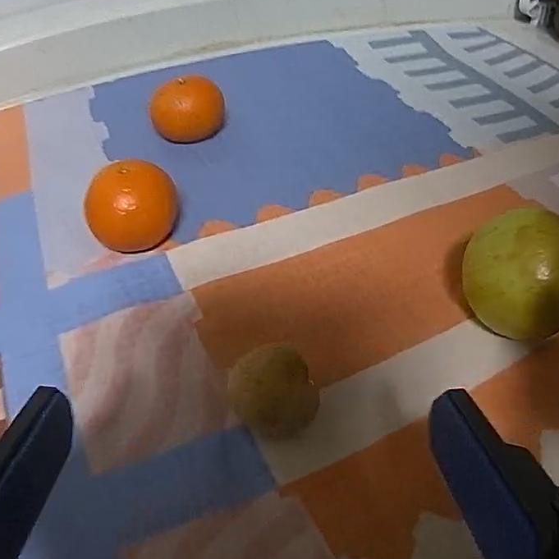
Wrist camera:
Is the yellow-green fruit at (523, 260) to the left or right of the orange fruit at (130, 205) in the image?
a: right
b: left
a
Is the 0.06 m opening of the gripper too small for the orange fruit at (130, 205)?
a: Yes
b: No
b
